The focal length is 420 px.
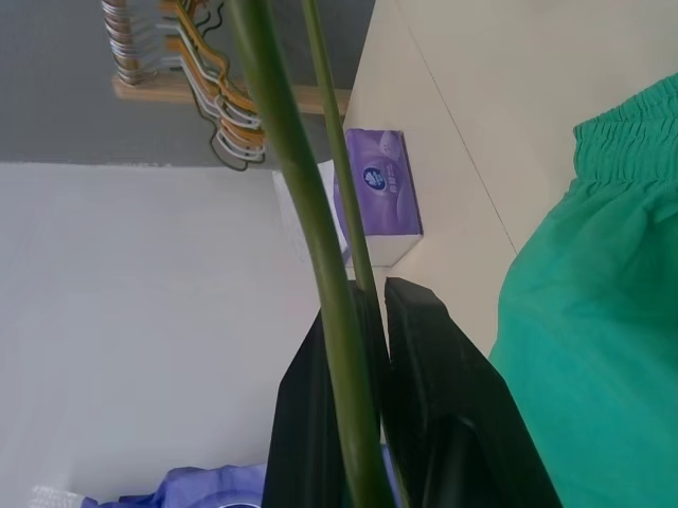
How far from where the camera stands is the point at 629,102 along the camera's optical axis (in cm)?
17.5

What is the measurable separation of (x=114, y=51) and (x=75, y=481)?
0.526 meters

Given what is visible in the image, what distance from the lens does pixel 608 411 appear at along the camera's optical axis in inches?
7.08

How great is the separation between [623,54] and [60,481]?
655mm

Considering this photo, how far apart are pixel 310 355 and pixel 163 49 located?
0.594 meters

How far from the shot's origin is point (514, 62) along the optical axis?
0.850 ft

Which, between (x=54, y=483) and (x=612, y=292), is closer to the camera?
(x=612, y=292)

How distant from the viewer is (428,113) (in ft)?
1.245

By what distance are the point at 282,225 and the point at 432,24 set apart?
17.77 inches

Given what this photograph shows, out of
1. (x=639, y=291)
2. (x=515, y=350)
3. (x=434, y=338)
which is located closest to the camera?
(x=434, y=338)

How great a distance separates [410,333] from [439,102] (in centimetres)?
33.4

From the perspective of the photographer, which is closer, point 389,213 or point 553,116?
point 553,116

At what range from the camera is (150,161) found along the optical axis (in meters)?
0.787

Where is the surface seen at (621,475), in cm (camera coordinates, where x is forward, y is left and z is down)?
(17.8, -12.2, 9.5)

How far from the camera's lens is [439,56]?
0.356 meters

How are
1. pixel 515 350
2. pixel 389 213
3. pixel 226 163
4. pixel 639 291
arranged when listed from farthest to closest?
pixel 226 163 > pixel 389 213 > pixel 515 350 > pixel 639 291

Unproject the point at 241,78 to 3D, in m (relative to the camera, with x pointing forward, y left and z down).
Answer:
(0.519, 0.123, -0.223)

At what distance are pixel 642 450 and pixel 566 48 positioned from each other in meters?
0.196

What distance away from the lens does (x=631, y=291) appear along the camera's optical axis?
0.163m

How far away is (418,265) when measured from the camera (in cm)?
41.2

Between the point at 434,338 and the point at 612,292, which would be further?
the point at 612,292

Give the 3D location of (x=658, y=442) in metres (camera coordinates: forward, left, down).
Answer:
(0.161, -0.125, 0.073)

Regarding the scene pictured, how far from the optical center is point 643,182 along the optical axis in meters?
0.168
